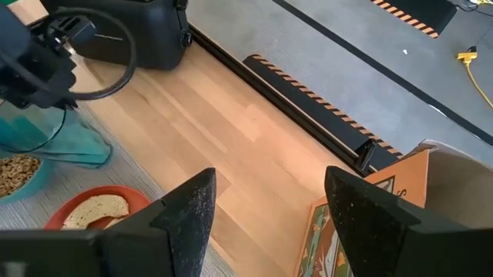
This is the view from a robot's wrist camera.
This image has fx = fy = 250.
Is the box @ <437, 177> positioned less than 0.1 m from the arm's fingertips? no
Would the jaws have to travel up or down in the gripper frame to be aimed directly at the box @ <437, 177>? down
